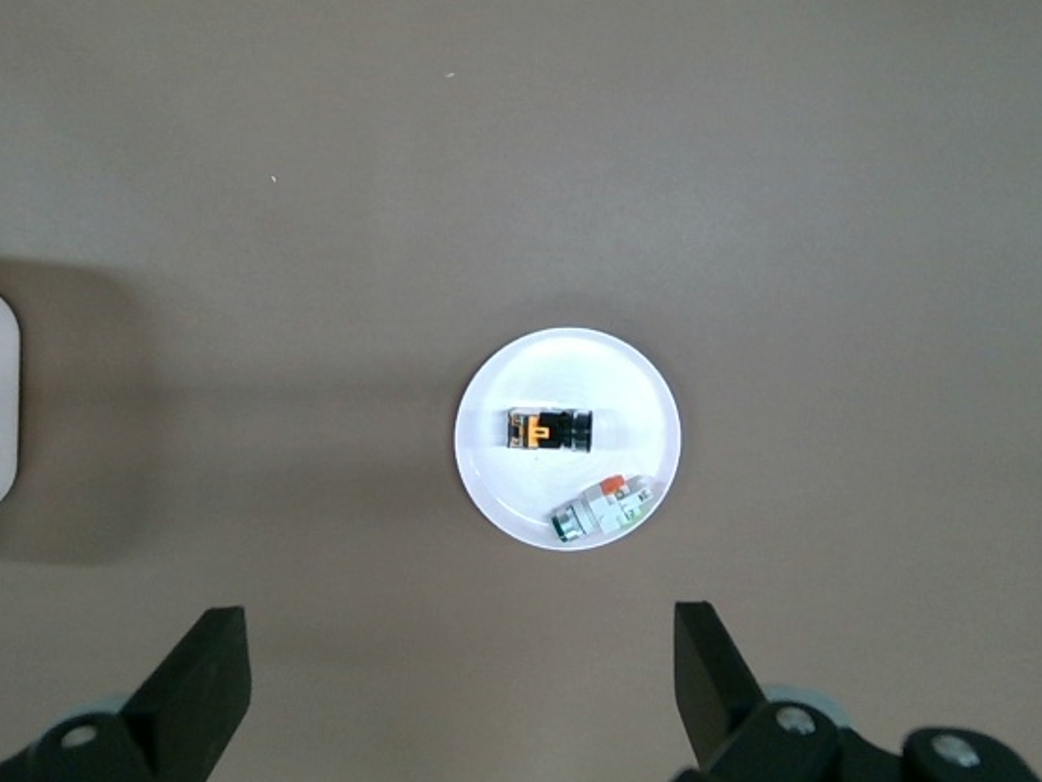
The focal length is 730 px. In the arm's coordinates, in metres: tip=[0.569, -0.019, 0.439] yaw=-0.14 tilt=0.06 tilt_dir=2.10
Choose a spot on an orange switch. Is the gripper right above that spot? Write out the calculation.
Orange switch: at (551, 430)
Where the gripper would land: (509, 387)
Offset right in the picture ≈ 0.034 m
Offset up in the picture ≈ -0.031 m
Picture right, in the arm's axes = (cos(yaw), sin(yaw)) = (cos(-0.14), sin(-0.14)) = (0.990, -0.140)
Picture up, in the arm's axes = (-sin(yaw), cos(yaw)) = (0.140, 0.990)
Move = offset right · picture right + offset up · picture up = 0.034 · (0.990, -0.140) + (-0.031) · (0.140, 0.990) = (0.029, -0.035) m
New position = tip + move = (0.569, -0.019) + (0.029, -0.035) = (0.598, -0.054) m
Length of the move = √(0.029² + (-0.035)²) = 0.045 m
Lined up (within 0.02 m)? 0.045 ≥ 0.02, so no
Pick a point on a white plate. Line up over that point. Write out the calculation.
White plate: at (488, 406)
Where the gripper would land: (509, 387)
Offset right in the picture ≈ -0.018 m
Offset up in the picture ≈ -0.016 m
Picture right, in the arm's axes = (cos(yaw), sin(yaw)) = (cos(-0.14), sin(-0.14)) = (0.990, -0.140)
Picture up, in the arm's axes = (-sin(yaw), cos(yaw)) = (0.140, 0.990)
Move = offset right · picture right + offset up · picture up = -0.018 · (0.990, -0.140) + (-0.016) · (0.140, 0.990) = (-0.020, -0.013) m
New position = tip + move = (0.569, -0.019) + (-0.020, -0.013) = (0.549, -0.032) m
Length of the move = √((-0.020)² + (-0.013)²) = 0.024 m
Lined up already (within 0.02 m)? 0.024 ≥ 0.02, so no
